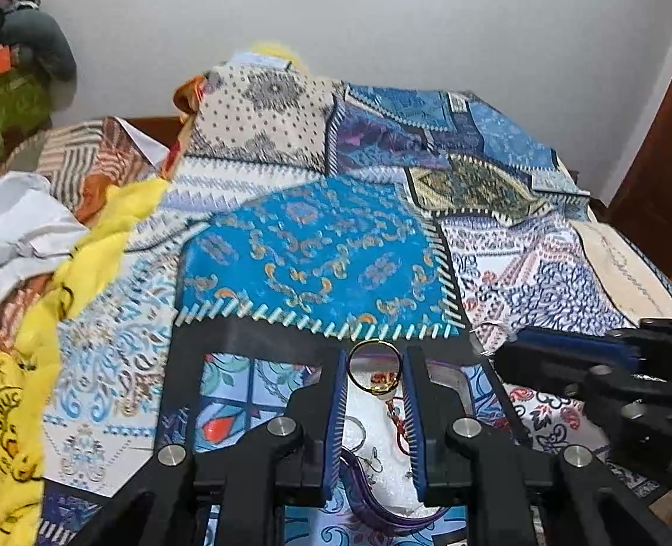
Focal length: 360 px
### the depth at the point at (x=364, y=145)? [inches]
Approx. 24.4 in.

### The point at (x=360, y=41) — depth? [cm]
Approx. 120.7 cm.

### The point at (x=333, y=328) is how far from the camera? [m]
Approx. 0.254 m.

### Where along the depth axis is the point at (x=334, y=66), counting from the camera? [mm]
Approx. 1275 mm.

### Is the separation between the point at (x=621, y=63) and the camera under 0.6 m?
No.

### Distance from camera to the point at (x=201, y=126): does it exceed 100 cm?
No.

